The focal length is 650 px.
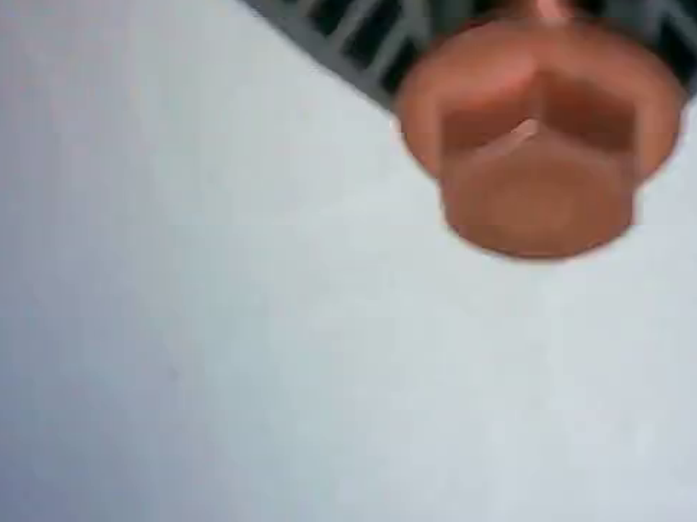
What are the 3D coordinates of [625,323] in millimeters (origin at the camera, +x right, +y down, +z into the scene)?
(115, 26, 273)

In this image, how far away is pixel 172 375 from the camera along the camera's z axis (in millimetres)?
279

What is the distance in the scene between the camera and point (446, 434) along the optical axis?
27.7 centimetres

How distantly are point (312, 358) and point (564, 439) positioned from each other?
112mm

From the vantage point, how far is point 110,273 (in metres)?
0.276

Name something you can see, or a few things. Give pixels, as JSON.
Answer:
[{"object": "copper bolt", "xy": [537, 147]}]

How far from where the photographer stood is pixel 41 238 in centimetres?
27.6

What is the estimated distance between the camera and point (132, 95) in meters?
0.270

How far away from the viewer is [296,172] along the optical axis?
271 millimetres

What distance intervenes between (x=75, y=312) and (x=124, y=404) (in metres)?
0.044

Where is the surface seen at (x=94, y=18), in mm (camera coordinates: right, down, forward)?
(-103, -99, 268)

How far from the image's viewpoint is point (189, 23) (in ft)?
0.875

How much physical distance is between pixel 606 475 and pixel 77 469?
0.742 feet

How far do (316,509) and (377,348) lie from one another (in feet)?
0.246

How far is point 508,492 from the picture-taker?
27.9cm
